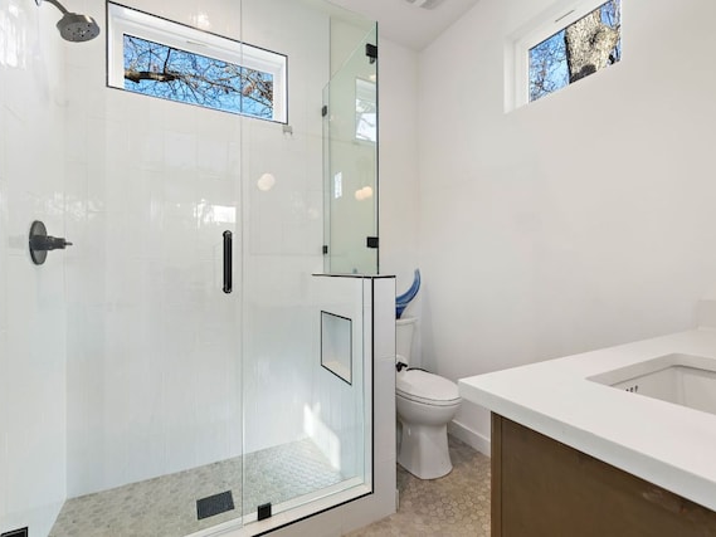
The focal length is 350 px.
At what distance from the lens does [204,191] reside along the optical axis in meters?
1.84

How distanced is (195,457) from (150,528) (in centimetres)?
42

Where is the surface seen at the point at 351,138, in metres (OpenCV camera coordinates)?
(-0.03, -0.74, 2.02)

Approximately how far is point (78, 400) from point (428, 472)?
1657 mm

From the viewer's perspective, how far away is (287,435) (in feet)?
6.45

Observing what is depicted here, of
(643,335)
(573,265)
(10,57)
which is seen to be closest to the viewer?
(10,57)

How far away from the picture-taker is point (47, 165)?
1.40 m

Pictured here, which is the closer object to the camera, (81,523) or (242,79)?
(81,523)

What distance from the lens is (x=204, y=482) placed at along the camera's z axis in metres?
1.70

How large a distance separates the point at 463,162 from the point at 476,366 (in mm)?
1220

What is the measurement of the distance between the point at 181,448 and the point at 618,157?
7.88ft

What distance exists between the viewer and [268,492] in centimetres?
154

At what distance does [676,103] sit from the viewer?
1239 millimetres

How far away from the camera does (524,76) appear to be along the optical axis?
6.19 feet

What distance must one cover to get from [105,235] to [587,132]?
2215mm

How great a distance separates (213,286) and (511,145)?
1730 millimetres

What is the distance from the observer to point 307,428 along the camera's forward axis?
1.99m

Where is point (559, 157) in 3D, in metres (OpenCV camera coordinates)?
(0.94, -0.52, 1.61)

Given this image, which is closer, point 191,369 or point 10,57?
point 10,57

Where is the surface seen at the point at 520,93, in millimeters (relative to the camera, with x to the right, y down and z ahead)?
(887, -951, 1891)

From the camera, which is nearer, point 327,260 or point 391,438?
point 391,438

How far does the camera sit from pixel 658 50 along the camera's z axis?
1286 millimetres

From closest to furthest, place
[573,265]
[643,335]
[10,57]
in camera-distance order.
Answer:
1. [10,57]
2. [643,335]
3. [573,265]
